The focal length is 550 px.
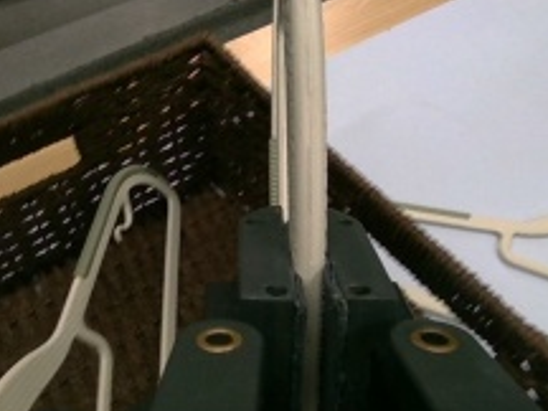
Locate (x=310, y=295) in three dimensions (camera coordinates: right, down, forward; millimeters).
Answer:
(6, 14, 87)

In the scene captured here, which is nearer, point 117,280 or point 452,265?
point 452,265

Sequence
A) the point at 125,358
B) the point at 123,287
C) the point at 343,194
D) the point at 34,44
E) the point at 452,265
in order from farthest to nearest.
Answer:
the point at 34,44
the point at 123,287
the point at 125,358
the point at 343,194
the point at 452,265

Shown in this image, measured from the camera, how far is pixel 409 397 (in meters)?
0.066

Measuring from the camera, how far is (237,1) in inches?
65.99

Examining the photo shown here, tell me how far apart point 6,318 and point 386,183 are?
274 mm

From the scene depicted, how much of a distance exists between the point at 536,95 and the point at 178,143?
311 millimetres

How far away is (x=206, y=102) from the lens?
0.345 metres

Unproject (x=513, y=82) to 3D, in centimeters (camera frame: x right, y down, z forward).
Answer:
(20.5, -10.5, 48.8)

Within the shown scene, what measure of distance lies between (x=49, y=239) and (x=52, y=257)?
0.62 inches

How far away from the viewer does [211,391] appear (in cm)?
6.3

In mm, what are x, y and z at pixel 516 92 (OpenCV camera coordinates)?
(203, -95, 478)

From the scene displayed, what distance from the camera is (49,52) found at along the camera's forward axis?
1498 millimetres

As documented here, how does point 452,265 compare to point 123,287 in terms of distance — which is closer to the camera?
point 452,265

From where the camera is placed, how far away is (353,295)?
0.080 metres

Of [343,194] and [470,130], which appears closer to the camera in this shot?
[343,194]

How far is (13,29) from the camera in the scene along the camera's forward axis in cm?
156.2

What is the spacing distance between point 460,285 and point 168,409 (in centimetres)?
18.2

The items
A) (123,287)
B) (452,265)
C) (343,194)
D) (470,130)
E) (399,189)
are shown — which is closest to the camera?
(452,265)

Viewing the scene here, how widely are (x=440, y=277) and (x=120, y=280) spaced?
20.3 cm

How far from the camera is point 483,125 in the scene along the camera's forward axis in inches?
17.79

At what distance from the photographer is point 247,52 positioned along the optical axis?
0.537 metres

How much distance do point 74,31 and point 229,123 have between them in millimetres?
1417
